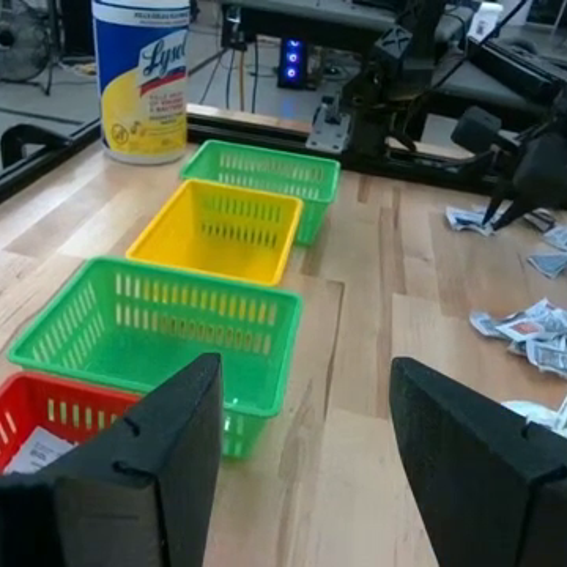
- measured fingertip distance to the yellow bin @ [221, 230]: 40.1 cm.
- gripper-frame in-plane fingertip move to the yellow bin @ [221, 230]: 5.5 cm to the left / 6.2 cm down.
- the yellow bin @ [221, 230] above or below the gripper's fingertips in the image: Above.
